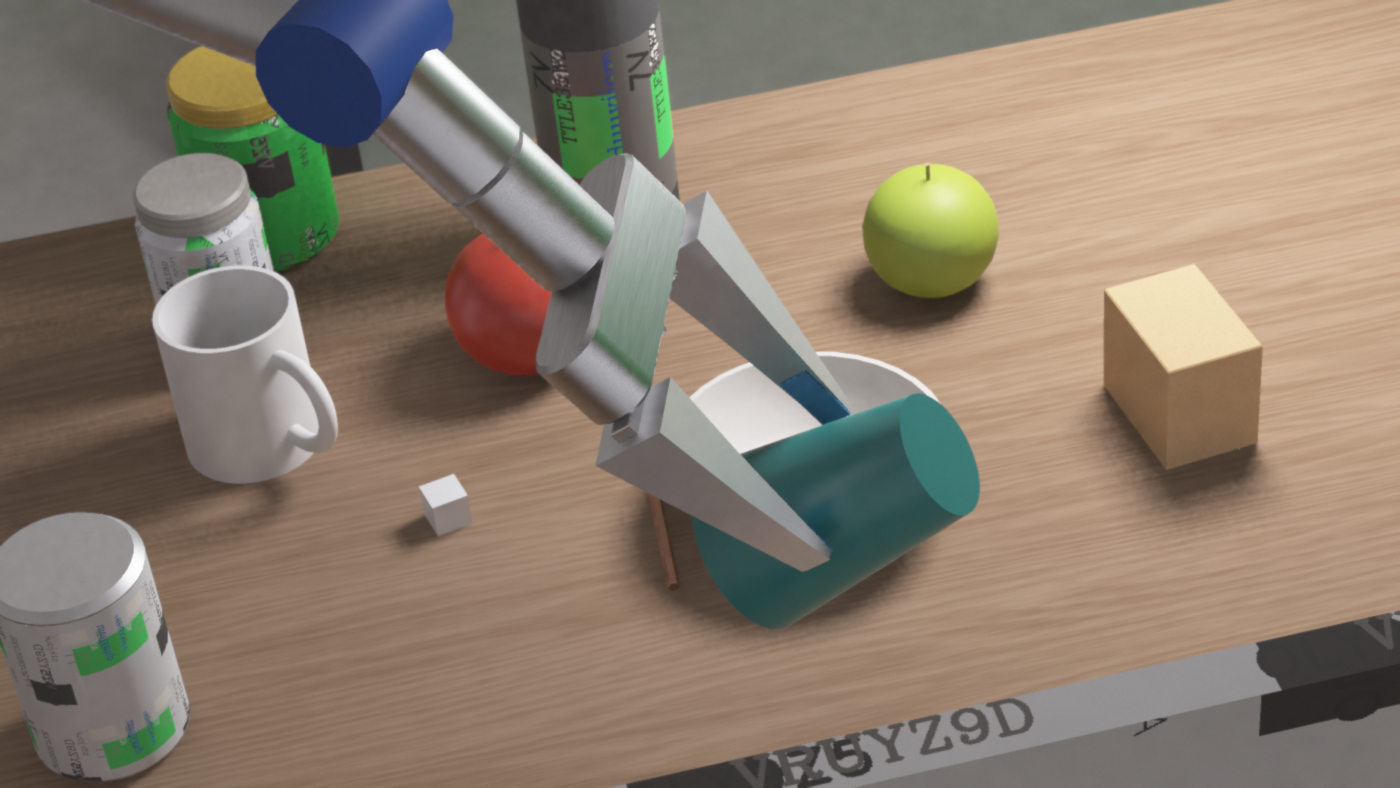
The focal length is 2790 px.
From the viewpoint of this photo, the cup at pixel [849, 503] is 117 cm away.
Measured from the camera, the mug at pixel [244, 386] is 143 cm away.
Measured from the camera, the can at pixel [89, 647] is 125 cm away.
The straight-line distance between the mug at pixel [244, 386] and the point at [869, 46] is 200 cm.
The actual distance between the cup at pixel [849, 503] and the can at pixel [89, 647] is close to 35 cm.
